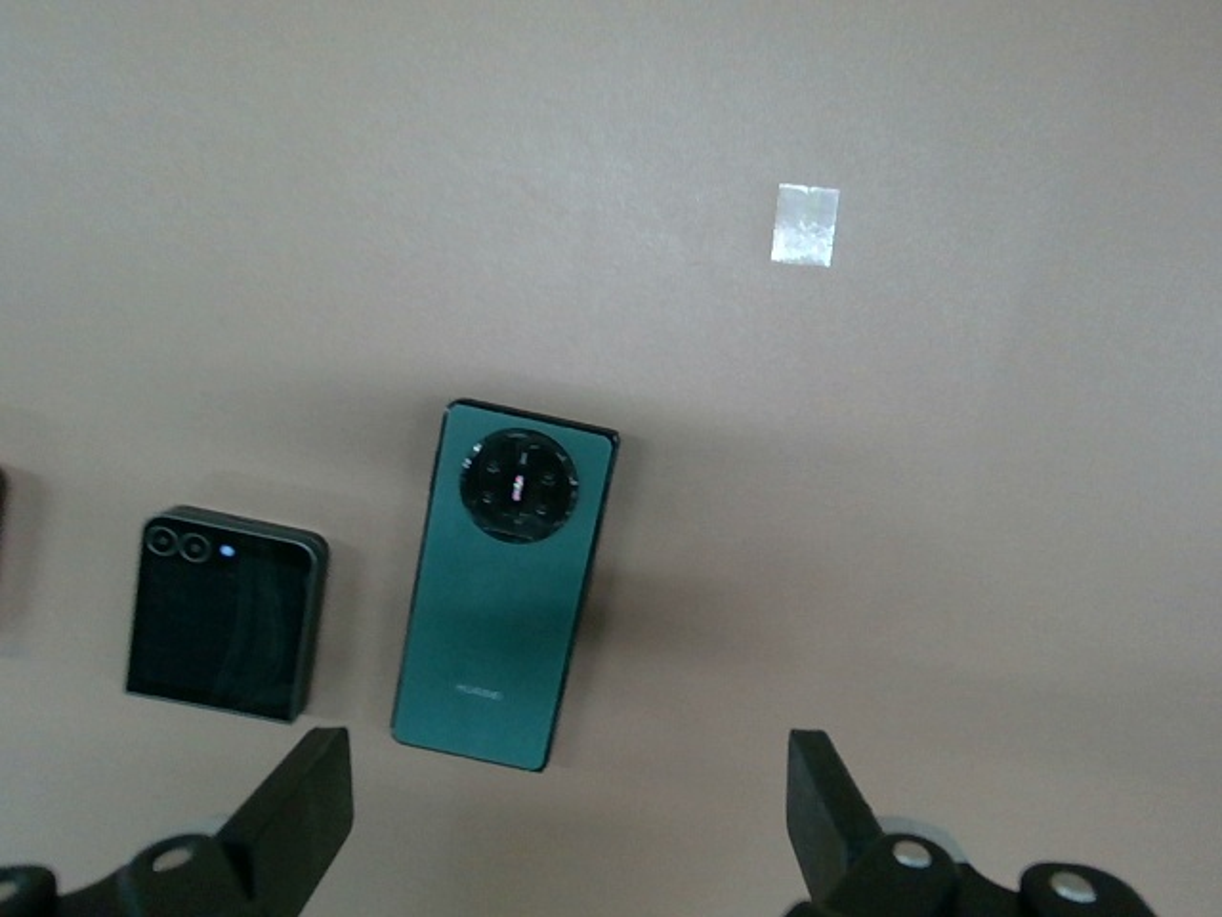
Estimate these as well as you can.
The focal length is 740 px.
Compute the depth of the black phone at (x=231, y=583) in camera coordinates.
~303 millimeters
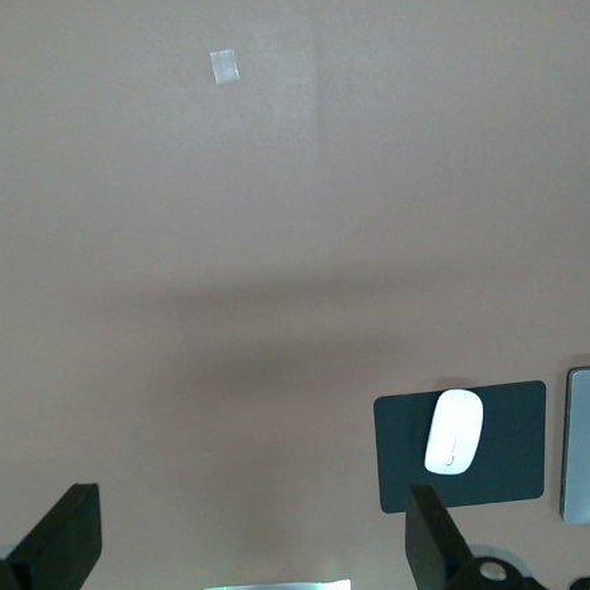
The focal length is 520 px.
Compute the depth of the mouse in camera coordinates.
~611 millimeters
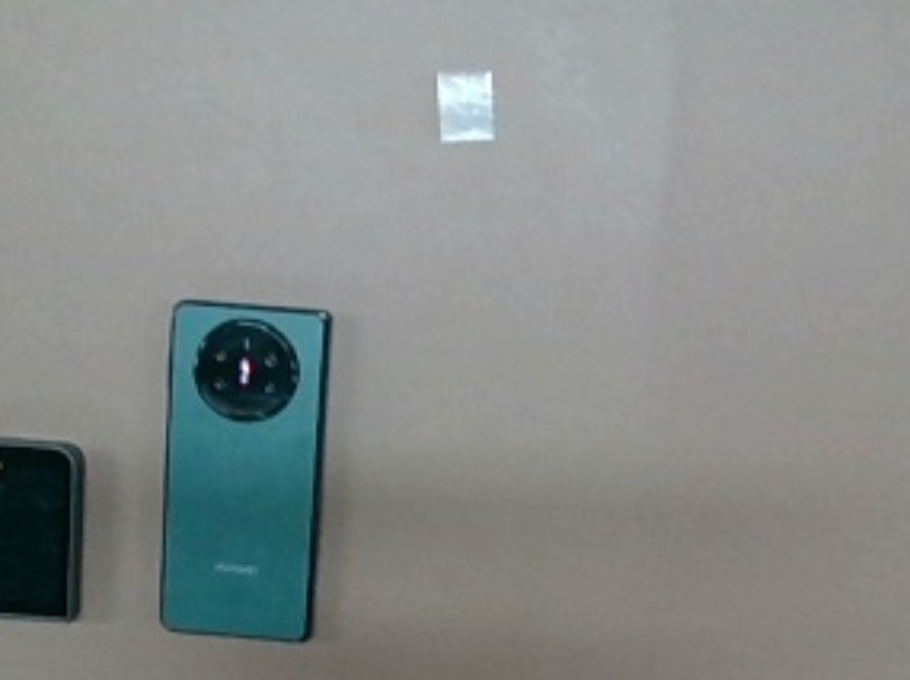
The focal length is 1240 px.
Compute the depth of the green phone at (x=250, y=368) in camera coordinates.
~562 millimeters
